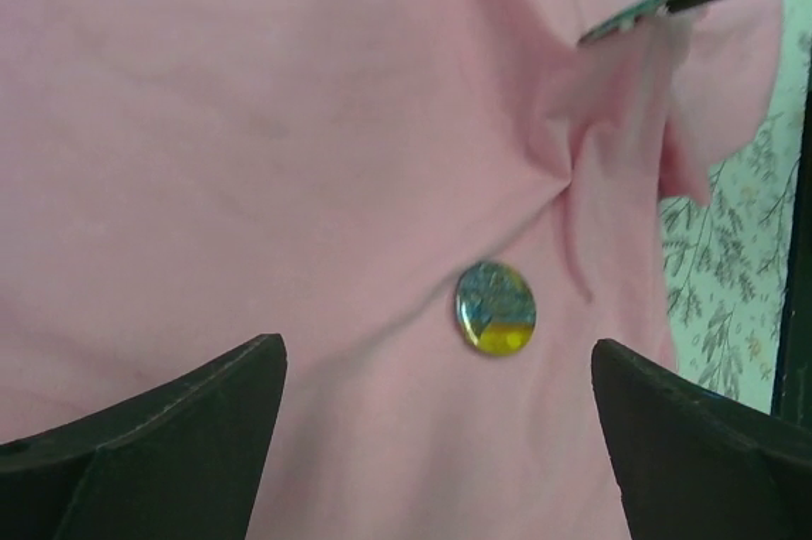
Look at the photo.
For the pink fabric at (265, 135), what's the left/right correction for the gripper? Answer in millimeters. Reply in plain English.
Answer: I'd say 71 millimetres to the left.
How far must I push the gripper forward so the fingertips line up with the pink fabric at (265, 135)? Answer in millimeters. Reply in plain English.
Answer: Roughly 109 millimetres ahead of the tips.
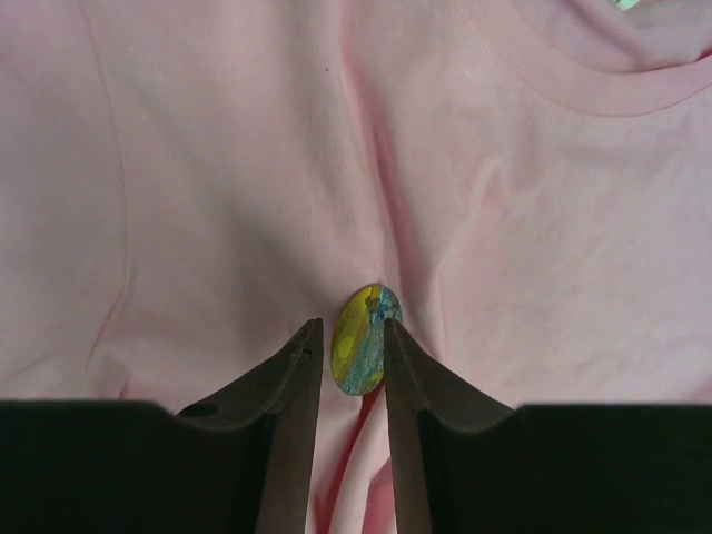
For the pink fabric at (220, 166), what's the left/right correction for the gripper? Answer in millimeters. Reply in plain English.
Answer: I'd say 44 millimetres to the left.
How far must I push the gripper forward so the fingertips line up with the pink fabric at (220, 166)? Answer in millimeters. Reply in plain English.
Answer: Roughly 38 millimetres ahead of the tips.
